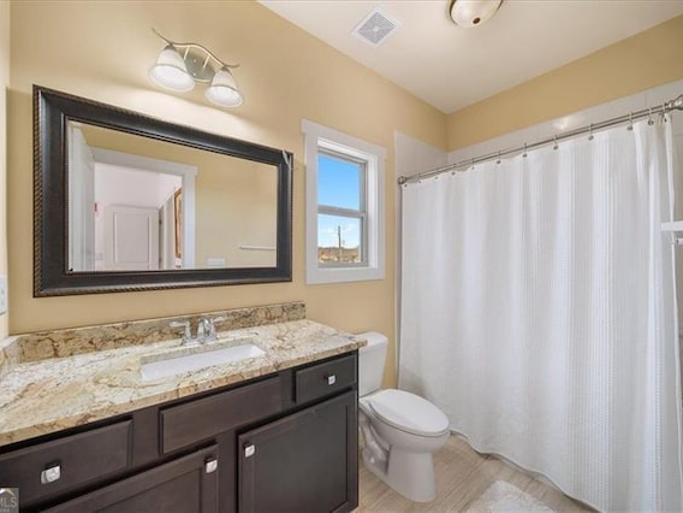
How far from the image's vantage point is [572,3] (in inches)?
64.5

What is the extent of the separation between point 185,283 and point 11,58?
1.02 m

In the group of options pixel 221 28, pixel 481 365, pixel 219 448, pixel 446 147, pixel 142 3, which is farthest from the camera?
pixel 446 147

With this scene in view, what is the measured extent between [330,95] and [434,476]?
2.43m

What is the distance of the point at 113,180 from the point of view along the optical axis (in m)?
1.22

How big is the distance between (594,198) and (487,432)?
1.52 m

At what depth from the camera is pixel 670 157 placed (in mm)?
1323

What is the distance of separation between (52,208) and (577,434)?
2.61 m

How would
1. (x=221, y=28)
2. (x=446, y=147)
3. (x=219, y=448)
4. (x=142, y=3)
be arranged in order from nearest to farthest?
(x=219, y=448), (x=142, y=3), (x=221, y=28), (x=446, y=147)

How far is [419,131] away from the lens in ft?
8.31

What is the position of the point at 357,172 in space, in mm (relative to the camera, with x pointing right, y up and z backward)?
(115, 643, -2272)

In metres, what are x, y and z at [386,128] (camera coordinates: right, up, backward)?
(0.34, 0.98, -2.28)

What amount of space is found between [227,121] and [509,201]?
5.56 ft

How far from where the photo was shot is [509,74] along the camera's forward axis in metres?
2.23

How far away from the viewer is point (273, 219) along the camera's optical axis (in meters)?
1.68

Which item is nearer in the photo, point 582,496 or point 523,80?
point 582,496

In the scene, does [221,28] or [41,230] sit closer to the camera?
[41,230]

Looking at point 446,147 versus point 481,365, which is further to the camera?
point 446,147

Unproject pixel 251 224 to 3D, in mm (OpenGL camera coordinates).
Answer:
(-502, 177, -1607)

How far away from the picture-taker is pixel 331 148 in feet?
6.62

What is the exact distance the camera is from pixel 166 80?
1.27m

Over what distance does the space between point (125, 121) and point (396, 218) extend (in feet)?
5.94

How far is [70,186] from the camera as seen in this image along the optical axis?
111 cm
